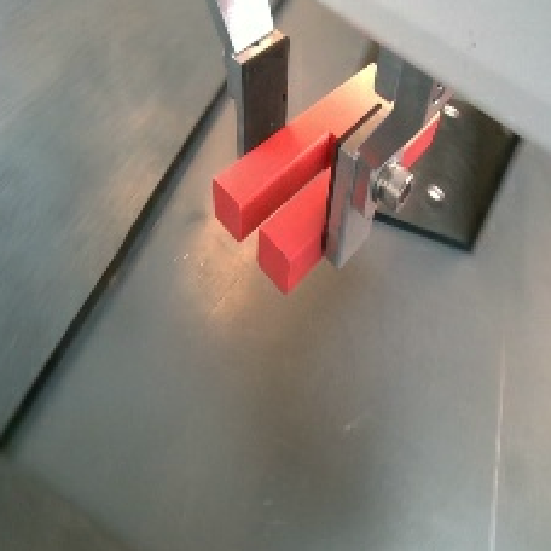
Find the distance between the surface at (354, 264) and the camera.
About 10.1 inches from the camera.

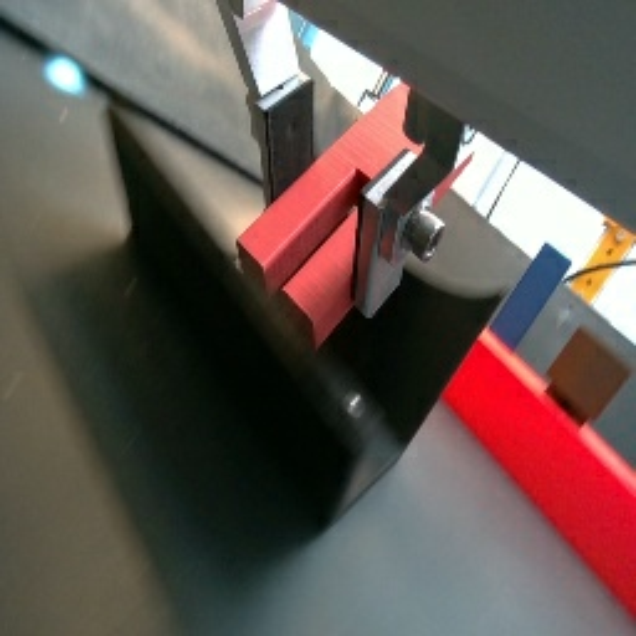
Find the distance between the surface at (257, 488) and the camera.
About 4.3 inches from the camera.

